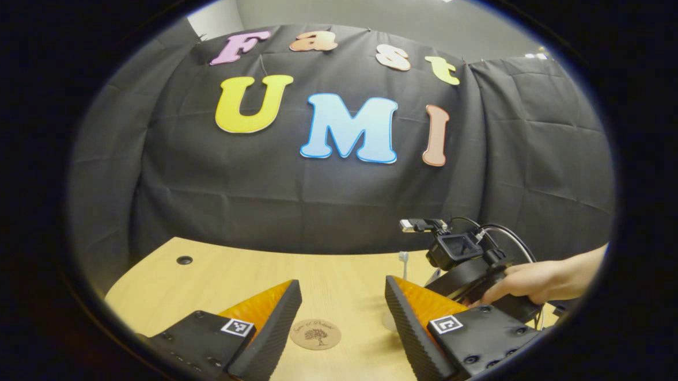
Input: Say the depth of the surface at column 284, row 278.
[A] 463 millimeters
[B] 220 millimeters
Output: [A] 463 millimeters
Input: Range to the surface at column 207, row 239?
[A] 2940 millimeters
[B] 1375 millimeters
[C] 643 millimeters
Output: [C] 643 millimeters
Input: Let me check the distance from the surface at column 385, row 141 to the surface at column 207, row 239.
[A] 938 millimeters
[B] 606 millimeters
[C] 1450 millimeters
Output: [A] 938 millimeters
Input: How much distance separates the camera from the surface at column 385, row 141?
[A] 1669 millimeters
[B] 3645 millimeters
[C] 7959 millimeters
[D] 764 millimeters
Output: [D] 764 millimeters
Input: If you measured from the camera, how much farther would the surface at column 443, row 178 be than the surface at column 295, row 119?
[A] 83 millimeters
[B] 132 millimeters
Output: [B] 132 millimeters
